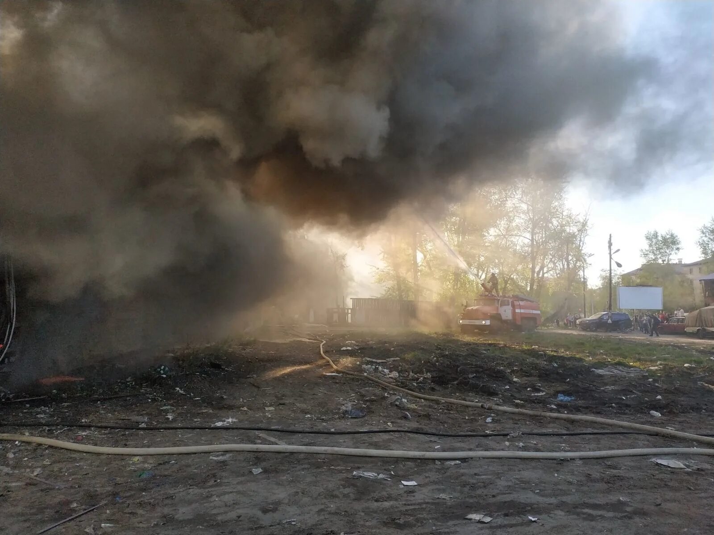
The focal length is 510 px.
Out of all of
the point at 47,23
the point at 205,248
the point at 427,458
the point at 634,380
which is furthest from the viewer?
the point at 205,248

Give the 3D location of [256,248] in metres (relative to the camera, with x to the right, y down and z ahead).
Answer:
(-2.40, -0.47, 12.21)

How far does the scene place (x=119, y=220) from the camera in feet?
29.0

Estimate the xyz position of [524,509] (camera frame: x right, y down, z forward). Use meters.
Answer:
(1.18, 1.71, 3.59)

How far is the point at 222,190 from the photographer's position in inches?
435

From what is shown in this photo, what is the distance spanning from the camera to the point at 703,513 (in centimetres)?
351

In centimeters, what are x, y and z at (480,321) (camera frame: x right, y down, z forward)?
(524, 228, 2161)

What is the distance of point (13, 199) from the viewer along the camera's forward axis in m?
7.32

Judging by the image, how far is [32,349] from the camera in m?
7.90

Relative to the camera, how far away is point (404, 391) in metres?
7.86

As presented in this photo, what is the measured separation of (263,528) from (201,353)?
320 inches

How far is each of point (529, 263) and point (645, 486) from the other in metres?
33.6

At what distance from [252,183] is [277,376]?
4.95m

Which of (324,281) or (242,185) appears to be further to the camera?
(324,281)

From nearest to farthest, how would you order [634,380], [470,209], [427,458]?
1. [427,458]
2. [634,380]
3. [470,209]

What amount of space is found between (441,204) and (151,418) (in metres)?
8.58

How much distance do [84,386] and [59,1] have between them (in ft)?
19.5

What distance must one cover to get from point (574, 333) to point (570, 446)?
2333cm

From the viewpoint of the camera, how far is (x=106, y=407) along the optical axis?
6648mm

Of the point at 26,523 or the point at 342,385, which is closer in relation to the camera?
the point at 26,523

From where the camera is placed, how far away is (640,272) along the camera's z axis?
64688mm

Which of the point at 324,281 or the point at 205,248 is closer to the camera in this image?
the point at 205,248

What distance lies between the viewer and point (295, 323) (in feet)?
74.5
